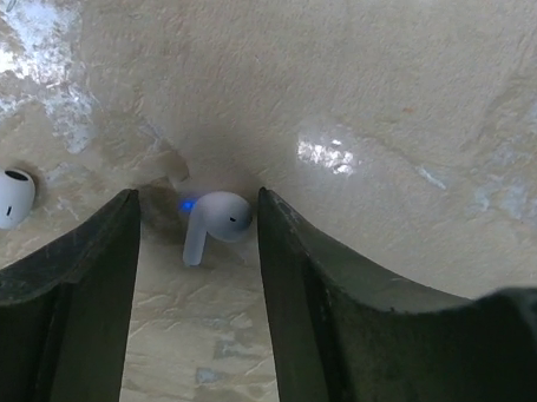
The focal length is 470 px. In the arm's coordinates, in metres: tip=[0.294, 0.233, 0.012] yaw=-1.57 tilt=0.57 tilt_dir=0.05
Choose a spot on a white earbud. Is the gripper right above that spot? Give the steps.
White earbud: pixel (222, 213)
Going straight down, the gripper lands at: (197, 196)
Error right in the image ≈ 0.008 m
Error up in the image ≈ -0.005 m
Image right, in the arm's axes = (cos(yaw), sin(yaw)) = (cos(-1.57), sin(-1.57)) = (0.001, -1.000)
Image up, in the arm's axes = (-sin(yaw), cos(yaw)) = (1.000, 0.001)
Move = error right * image right + error up * image up = 0.008 * (0.001, -1.000) + (-0.005) * (1.000, 0.001) = (-0.005, -0.008) m
Goal = tip + move = (0.294, 0.233) + (-0.005, -0.008) = (0.289, 0.225) m
Length of the move = sqrt((-0.005)^2 + (-0.008)^2) = 0.009 m
Lined up (within 0.02 m)? 0.009 < 0.02, so yes
